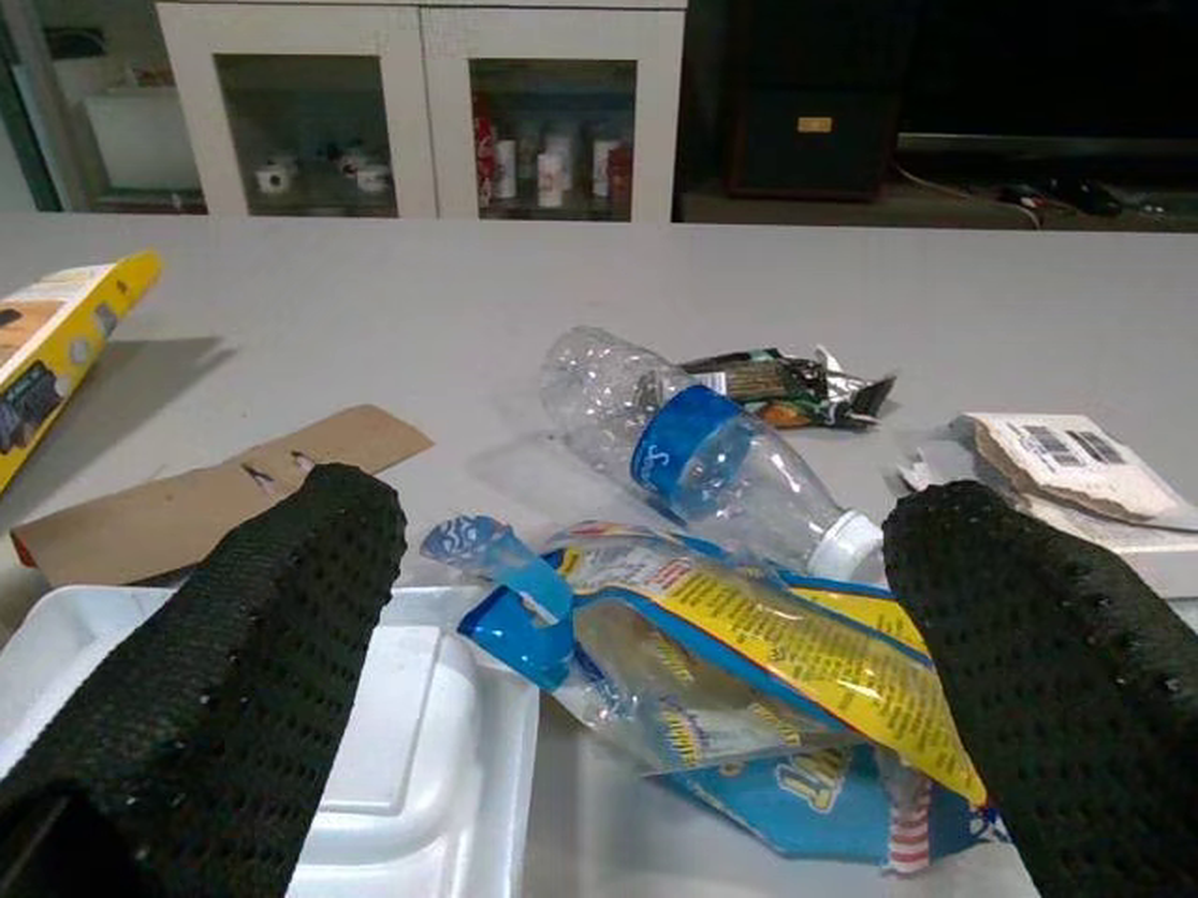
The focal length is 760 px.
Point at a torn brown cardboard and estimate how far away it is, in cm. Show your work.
Position in the image: (156, 528)
Edge pixels: (40, 568), (419, 433)
Span in the image = √((419 - 40)² + (568 - 433)²) = 402 px
True span ≈ 15.2 cm
Depth = focal length × true span / span in the image = 760 × 15.2 / 402 = 28.7 cm
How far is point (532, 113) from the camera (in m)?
1.091
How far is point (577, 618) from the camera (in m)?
0.188
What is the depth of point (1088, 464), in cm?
29.7
